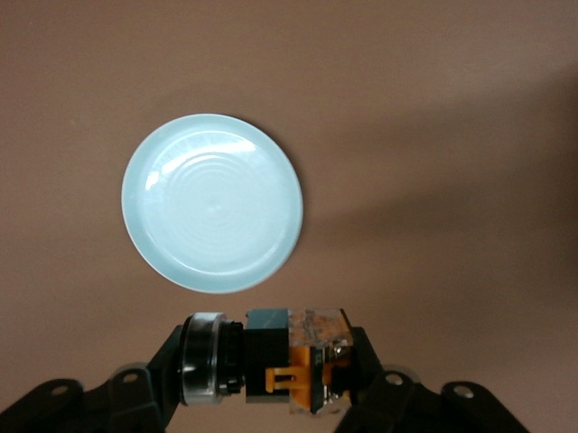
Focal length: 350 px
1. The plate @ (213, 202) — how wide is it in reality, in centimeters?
18.6 cm
